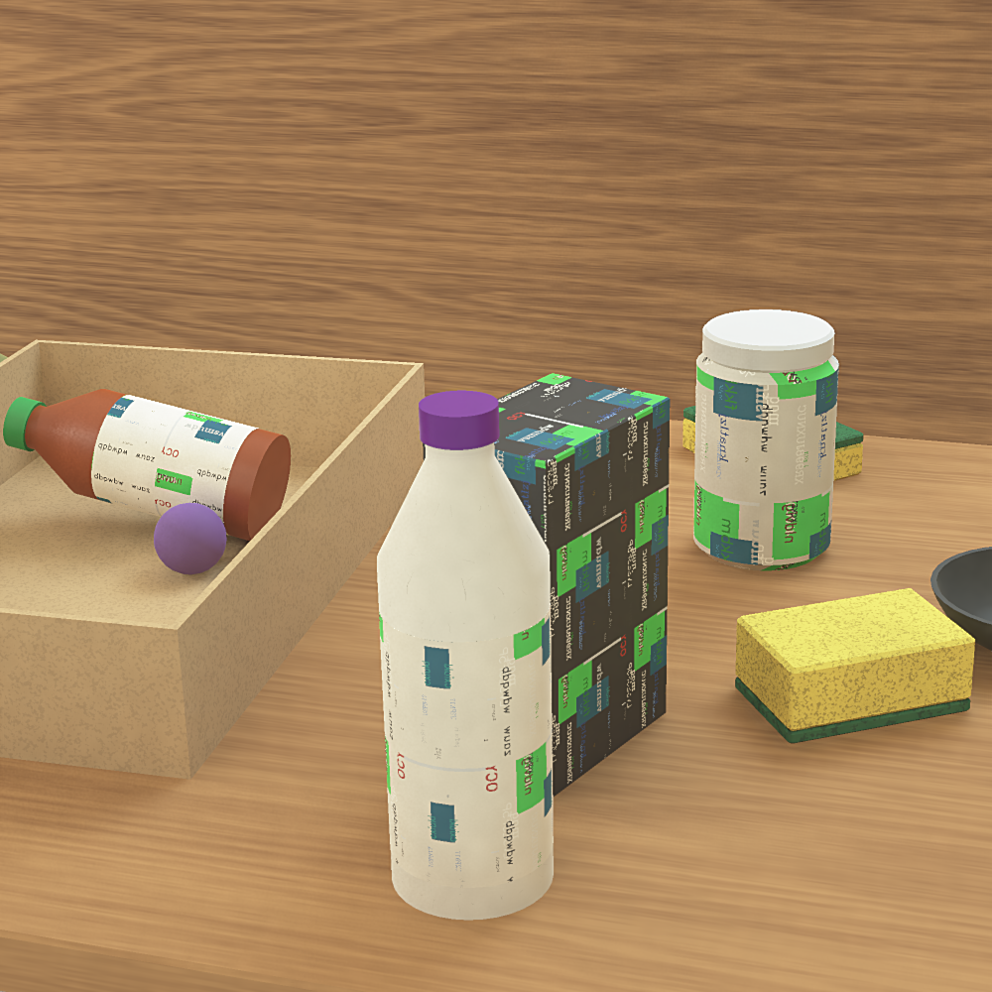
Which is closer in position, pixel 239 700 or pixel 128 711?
pixel 128 711

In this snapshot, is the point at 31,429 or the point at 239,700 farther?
the point at 31,429

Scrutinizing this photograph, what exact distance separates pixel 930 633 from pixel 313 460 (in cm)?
45.8

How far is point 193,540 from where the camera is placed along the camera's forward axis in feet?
3.485

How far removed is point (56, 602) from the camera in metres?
1.054

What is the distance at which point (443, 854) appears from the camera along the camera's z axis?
0.765 m

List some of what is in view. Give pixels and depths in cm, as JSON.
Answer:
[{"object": "bottle", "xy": [156, 456], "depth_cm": 109.8}, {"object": "ball", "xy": [189, 538], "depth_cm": 106.2}]

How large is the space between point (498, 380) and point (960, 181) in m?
0.378

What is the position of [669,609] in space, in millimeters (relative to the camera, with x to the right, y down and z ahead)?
(92, 60, 1037)

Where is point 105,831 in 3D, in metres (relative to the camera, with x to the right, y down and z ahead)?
(-0.168, 0.145, 0.842)

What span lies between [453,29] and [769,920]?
83.1 cm

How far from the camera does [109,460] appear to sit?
1103 mm

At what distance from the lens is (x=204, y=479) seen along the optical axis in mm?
1092

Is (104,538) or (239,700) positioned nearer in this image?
(239,700)

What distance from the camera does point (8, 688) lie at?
0.889 m

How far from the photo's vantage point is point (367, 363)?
1199 mm

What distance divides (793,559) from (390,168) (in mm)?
543

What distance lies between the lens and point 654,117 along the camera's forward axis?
1397 millimetres
